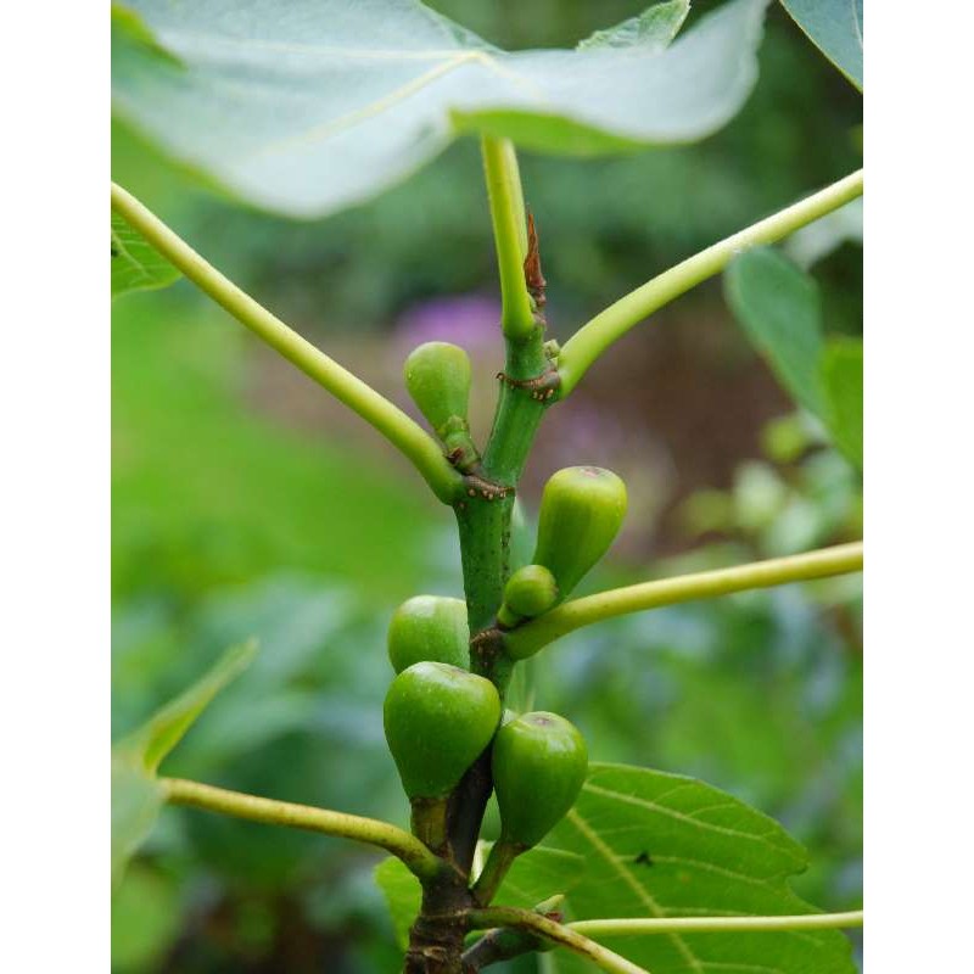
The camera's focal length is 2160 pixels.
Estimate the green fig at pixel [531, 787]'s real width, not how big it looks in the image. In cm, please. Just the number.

2.0

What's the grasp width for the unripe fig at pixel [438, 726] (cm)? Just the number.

2.5

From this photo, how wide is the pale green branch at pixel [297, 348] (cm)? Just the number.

0.6

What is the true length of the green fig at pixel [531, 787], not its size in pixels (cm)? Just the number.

4.6

